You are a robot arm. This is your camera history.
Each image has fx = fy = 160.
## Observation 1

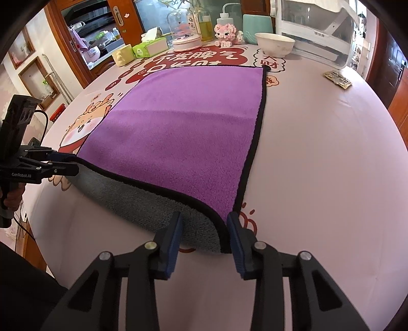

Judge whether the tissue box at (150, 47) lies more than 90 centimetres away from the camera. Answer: Nope.
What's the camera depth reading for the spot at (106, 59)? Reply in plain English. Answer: Looking through the camera, the spot at (106, 59) is about 102.1 centimetres away.
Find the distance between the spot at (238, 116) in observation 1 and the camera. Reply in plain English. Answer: The range from the camera to the spot at (238, 116) in observation 1 is 19.2 centimetres.
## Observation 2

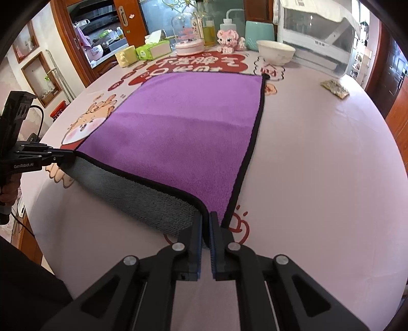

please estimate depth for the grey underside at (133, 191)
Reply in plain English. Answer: Looking through the camera, the grey underside at (133, 191) is about 15.7 centimetres away.
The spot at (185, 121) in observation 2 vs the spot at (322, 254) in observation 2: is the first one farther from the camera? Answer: Yep.
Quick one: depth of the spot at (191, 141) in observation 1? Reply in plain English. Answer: Along the camera's viewing axis, the spot at (191, 141) in observation 1 is 18.1 centimetres out.
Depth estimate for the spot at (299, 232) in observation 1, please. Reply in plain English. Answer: Along the camera's viewing axis, the spot at (299, 232) in observation 1 is 11.7 centimetres out.
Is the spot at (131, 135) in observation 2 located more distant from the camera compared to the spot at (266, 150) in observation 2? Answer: Yep.
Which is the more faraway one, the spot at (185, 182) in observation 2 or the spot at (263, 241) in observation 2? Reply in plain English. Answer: Seen from the camera, of the spot at (185, 182) in observation 2 and the spot at (263, 241) in observation 2 the further one is the spot at (185, 182) in observation 2.
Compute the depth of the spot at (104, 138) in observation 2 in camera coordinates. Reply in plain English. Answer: The distance from the camera to the spot at (104, 138) in observation 2 is 23.3 centimetres.
